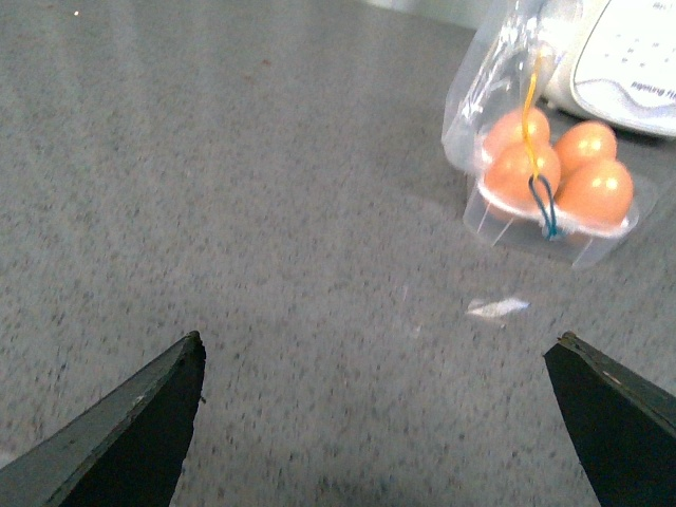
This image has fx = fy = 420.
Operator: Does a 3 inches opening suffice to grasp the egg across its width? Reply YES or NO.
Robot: YES.
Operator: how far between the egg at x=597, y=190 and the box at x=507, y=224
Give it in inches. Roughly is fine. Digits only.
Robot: 2
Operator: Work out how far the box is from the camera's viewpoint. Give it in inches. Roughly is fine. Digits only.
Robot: 10
